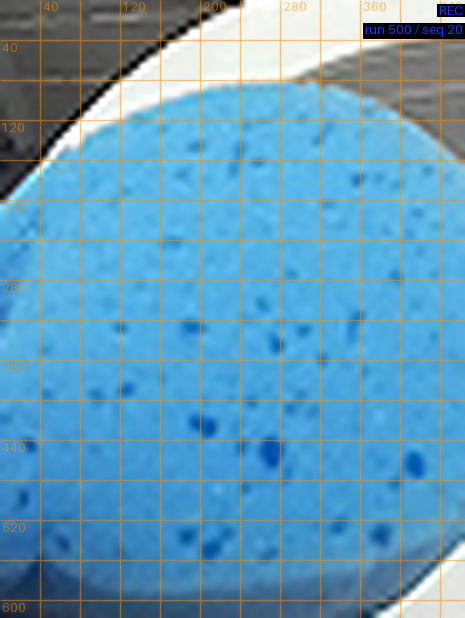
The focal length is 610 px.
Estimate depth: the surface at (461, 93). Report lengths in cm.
approx. 35.9 centimeters
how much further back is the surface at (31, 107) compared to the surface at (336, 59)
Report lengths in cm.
approx. 66.9 centimeters
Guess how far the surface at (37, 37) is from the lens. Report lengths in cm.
approx. 90.9 centimeters
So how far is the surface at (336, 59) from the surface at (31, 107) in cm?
approx. 79.1 centimeters
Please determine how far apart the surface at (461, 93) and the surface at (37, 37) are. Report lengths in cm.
approx. 73.5 centimeters
